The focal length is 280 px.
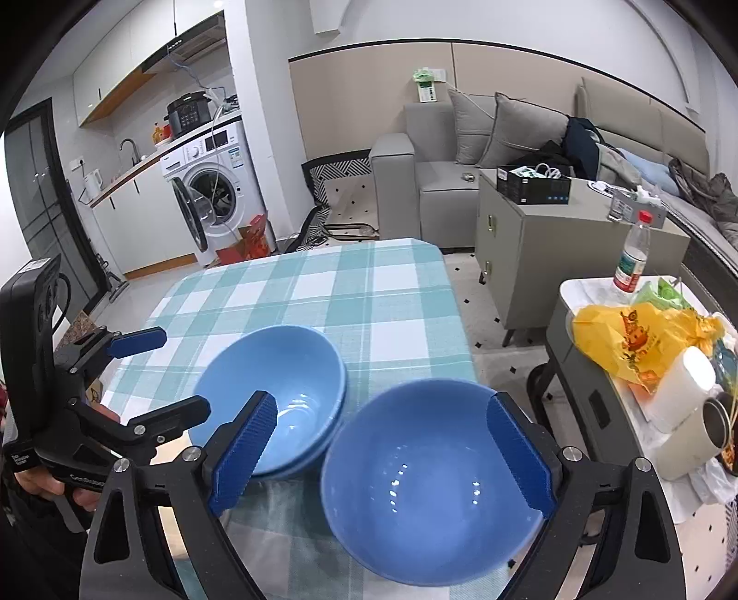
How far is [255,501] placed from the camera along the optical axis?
0.782 ft

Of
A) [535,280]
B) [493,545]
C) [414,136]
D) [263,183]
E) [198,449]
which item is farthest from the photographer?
[414,136]

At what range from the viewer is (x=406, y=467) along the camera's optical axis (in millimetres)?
236

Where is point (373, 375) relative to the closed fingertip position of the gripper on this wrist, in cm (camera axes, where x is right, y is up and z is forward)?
(-1.1, -3.3, 22.4)

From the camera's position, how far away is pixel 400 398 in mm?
236

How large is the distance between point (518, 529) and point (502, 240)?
75.0cm

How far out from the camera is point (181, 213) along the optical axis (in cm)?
145.1

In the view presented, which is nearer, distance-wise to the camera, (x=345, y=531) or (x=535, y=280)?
(x=345, y=531)

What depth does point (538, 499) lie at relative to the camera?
6.2cm

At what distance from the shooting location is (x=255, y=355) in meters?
0.296

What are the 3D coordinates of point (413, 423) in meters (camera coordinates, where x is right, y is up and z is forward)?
(0.029, -0.093, 0.243)

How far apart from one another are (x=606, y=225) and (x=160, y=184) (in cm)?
227.5

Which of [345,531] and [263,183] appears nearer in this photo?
[345,531]

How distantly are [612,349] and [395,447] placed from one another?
1.094 ft

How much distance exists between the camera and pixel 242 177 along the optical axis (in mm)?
1250

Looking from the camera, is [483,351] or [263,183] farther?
[263,183]

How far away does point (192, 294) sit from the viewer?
22.22 inches

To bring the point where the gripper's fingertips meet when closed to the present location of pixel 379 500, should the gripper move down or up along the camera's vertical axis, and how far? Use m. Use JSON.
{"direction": "down", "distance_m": 0.122}

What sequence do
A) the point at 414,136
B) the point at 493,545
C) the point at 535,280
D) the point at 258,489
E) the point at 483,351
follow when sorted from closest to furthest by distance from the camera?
1. the point at 493,545
2. the point at 258,489
3. the point at 535,280
4. the point at 483,351
5. the point at 414,136

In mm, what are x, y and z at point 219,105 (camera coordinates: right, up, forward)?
(-1011, 1331, 1150)

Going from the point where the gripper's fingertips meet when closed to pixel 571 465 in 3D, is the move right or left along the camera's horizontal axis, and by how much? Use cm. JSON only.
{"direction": "right", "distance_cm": 5.4}

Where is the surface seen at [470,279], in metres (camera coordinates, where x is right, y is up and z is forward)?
(0.384, 0.172, 1.185)

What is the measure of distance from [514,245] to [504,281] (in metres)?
0.144

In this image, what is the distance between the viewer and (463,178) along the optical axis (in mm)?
1175

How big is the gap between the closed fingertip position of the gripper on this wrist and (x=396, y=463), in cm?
14.3

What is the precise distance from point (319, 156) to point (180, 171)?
0.948 m

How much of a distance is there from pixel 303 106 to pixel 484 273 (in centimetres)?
158.3
